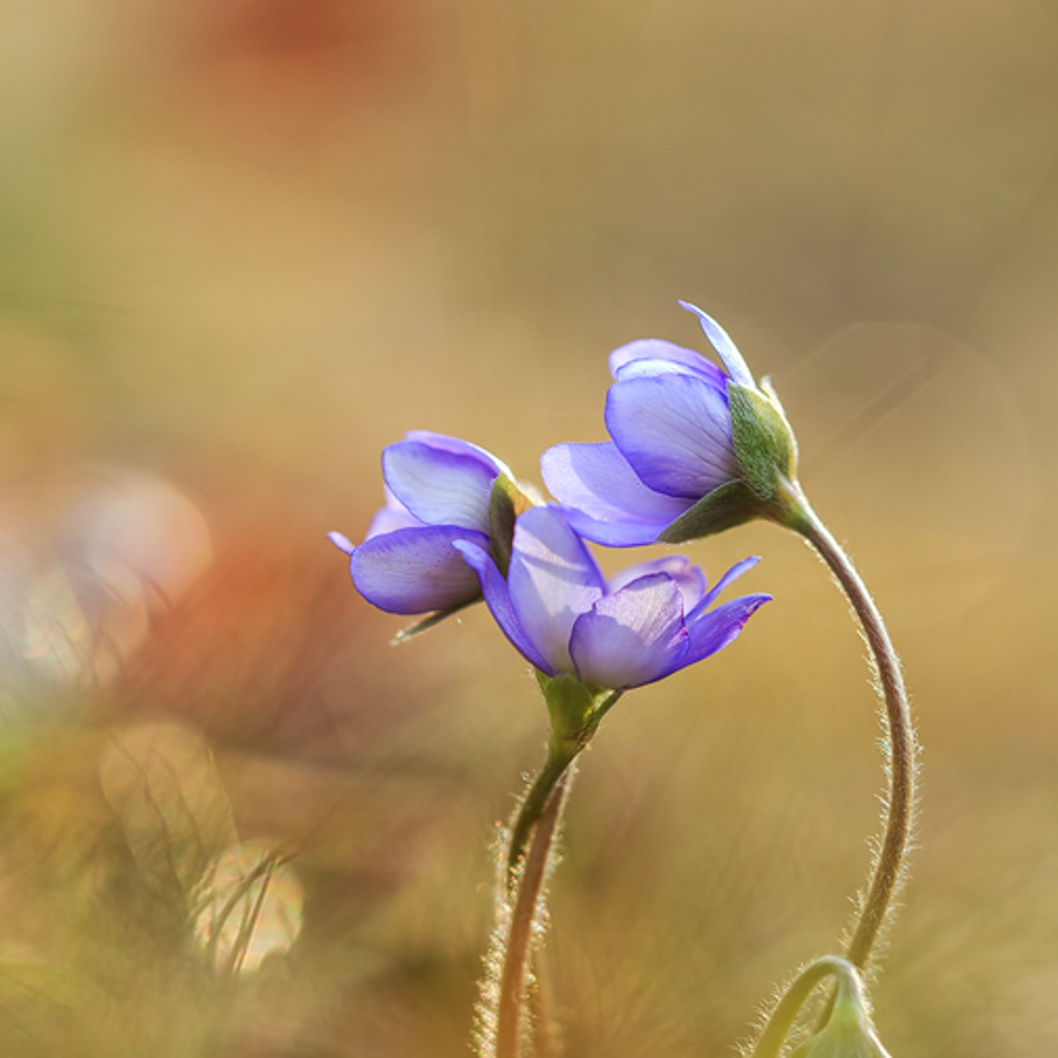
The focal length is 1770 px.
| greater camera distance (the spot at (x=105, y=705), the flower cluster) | The spot at (x=105, y=705). |
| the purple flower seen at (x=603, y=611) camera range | 5.2 in. |
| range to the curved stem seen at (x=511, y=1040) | 5.5 in. |
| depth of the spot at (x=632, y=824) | 8.2 in. |
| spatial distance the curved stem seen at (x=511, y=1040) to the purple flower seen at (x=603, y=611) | 1.4 in. |
